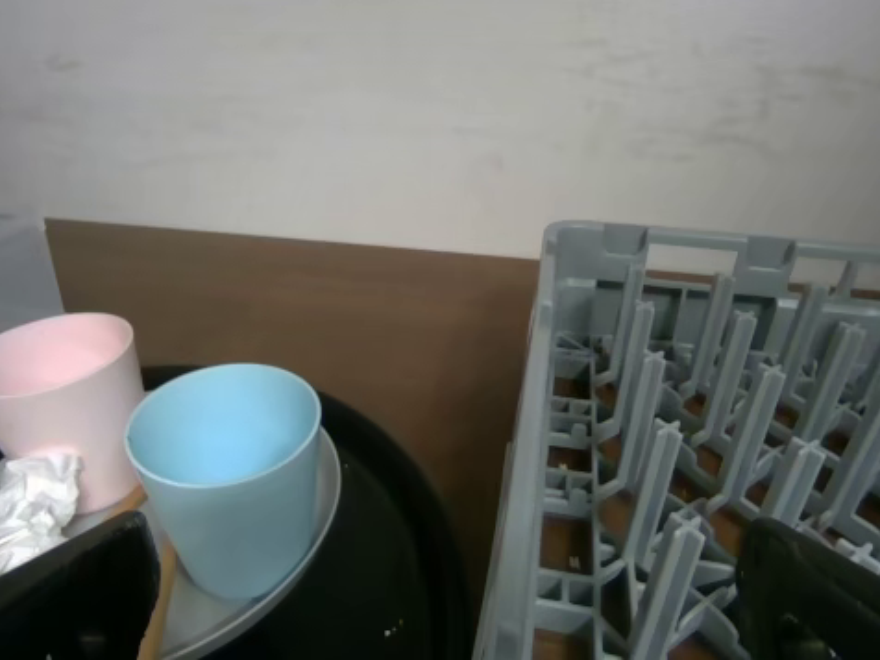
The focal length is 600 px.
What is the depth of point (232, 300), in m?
0.539
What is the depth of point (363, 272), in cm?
59.2
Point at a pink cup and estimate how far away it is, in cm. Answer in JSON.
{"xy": [30, 402], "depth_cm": 25.8}
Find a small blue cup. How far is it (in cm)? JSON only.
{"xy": [224, 429], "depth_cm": 27.8}
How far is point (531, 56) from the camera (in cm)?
53.6
